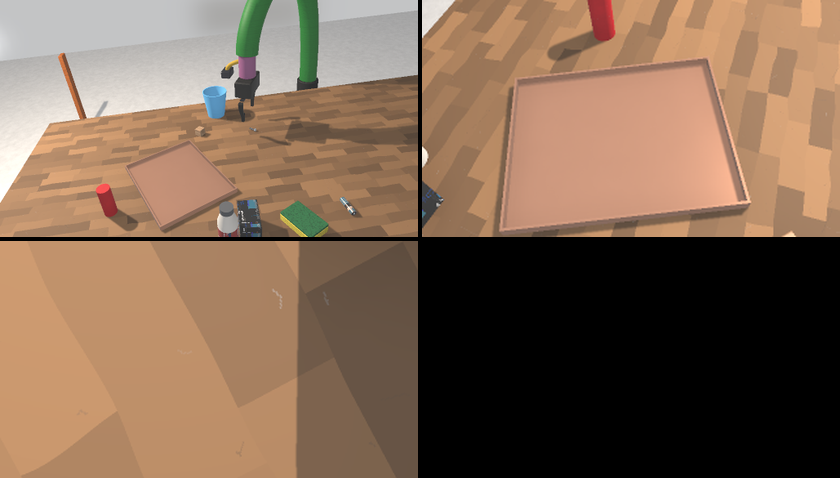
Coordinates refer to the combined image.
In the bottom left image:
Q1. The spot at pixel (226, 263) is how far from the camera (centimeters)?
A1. approx. 19.9 centimeters

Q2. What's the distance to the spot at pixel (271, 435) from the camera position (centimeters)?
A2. approx. 19.7 centimeters

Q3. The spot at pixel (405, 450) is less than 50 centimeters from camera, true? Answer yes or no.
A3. yes

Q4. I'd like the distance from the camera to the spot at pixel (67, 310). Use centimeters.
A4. approx. 19.6 centimeters

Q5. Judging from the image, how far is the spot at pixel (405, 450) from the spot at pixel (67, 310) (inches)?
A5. approx. 3.7 inches

